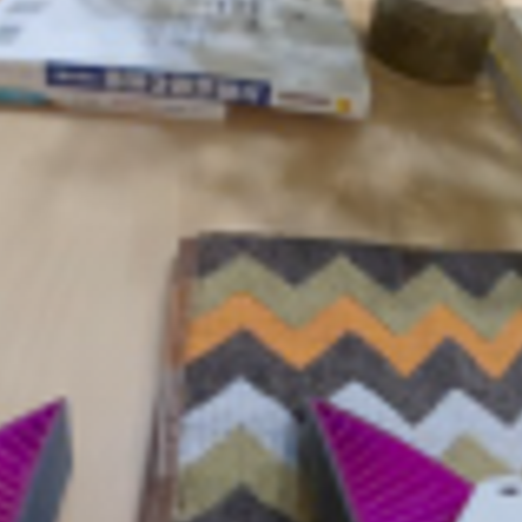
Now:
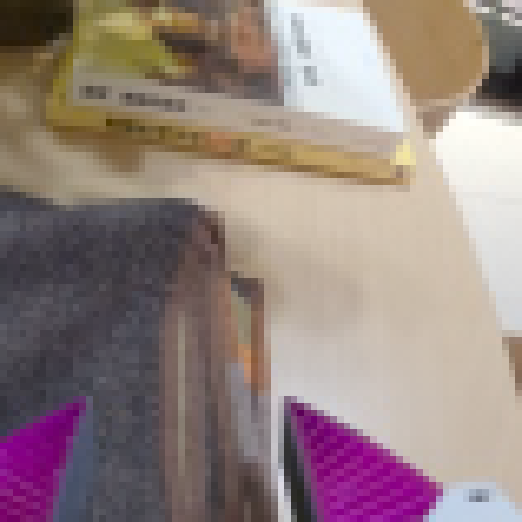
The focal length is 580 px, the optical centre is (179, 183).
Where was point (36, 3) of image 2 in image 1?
[475, 42]
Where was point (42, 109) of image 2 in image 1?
out of view
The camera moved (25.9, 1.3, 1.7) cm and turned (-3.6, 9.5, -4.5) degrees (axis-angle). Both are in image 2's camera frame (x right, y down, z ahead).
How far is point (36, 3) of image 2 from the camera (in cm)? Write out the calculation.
Match in image 1: (475, 42)
Lens distortion: too large to triangulate
Depth ≈ 37.6 cm
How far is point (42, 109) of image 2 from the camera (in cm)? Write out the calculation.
Match in image 1: out of view, so can't triangulate
Depth ≈ 35.0 cm
